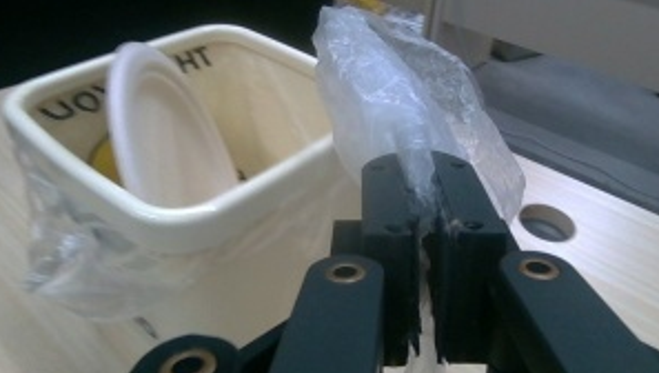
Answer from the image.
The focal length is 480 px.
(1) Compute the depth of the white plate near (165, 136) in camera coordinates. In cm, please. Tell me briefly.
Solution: Maybe 30.5 centimetres.
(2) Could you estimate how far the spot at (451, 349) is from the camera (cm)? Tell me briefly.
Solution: 8.3 centimetres, roughly.
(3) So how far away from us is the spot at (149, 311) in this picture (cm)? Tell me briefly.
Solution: Roughly 24.9 centimetres from the viewpoint.
